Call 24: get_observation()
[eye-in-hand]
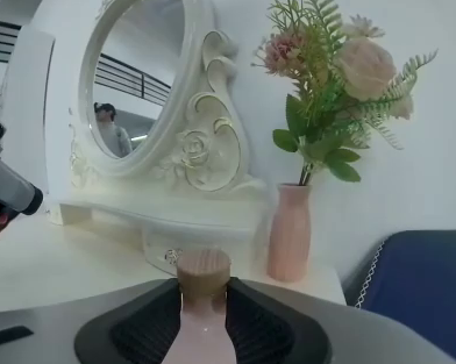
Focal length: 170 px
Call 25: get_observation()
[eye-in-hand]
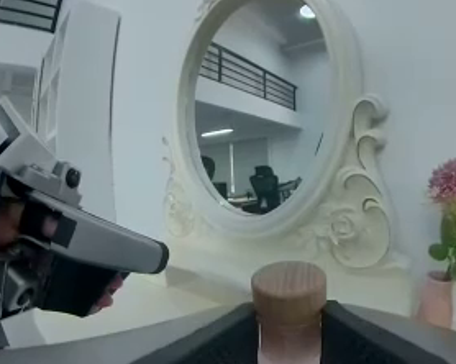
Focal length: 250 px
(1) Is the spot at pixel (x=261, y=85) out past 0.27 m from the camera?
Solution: yes
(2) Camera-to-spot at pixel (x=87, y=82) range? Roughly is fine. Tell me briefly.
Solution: It's 1.10 m away.
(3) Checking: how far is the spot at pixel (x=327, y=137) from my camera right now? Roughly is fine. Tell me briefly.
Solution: Its depth is about 0.42 m.
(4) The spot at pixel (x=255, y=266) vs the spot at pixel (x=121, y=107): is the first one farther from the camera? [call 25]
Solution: no
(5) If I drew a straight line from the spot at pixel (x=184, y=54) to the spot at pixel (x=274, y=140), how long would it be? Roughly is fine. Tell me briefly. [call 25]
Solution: It's about 0.39 m.
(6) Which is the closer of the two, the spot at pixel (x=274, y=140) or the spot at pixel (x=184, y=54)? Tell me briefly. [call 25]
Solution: The spot at pixel (x=274, y=140) is the nearer one.
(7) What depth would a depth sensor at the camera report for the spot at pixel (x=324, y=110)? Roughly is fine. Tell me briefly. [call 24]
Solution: Its depth is about 0.15 m.
